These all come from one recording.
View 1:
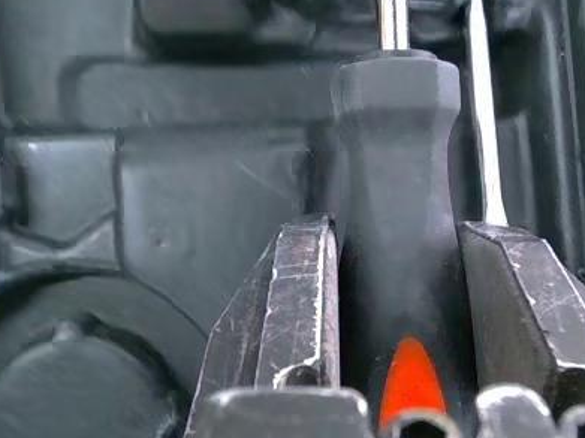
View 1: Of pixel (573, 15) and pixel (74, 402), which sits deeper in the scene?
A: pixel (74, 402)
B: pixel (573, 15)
B
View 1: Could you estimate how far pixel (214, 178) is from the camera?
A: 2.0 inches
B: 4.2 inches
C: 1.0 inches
B
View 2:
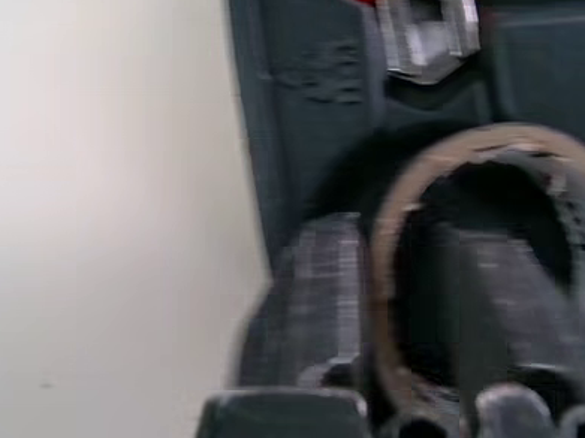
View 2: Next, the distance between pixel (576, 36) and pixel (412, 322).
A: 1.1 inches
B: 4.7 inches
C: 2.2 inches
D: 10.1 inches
C
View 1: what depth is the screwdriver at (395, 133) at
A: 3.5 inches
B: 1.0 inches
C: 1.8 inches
A
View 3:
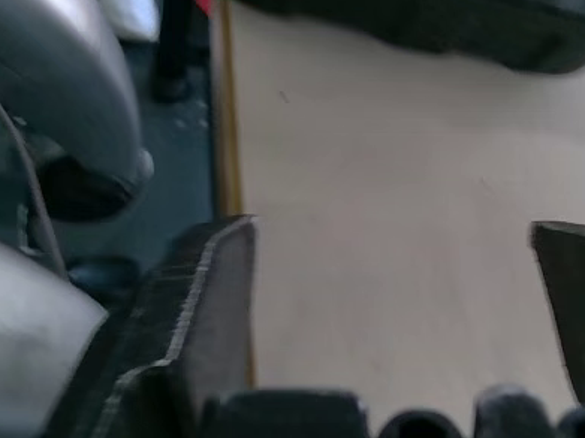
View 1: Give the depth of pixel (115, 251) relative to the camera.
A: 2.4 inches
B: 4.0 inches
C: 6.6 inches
B
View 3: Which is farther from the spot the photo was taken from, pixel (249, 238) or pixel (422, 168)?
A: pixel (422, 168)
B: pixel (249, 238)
A
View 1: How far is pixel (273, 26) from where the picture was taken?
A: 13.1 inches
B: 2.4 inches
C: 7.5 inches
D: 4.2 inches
D
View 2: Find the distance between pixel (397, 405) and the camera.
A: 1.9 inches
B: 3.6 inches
B
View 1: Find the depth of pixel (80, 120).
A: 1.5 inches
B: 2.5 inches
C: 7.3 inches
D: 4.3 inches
D
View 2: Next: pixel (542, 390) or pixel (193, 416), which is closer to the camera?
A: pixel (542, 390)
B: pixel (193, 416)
A
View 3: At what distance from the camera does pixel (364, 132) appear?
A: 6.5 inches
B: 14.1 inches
A
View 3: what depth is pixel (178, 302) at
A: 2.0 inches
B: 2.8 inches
B
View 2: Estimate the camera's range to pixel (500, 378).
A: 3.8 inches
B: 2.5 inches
B
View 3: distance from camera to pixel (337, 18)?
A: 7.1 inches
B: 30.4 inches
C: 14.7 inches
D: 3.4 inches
A
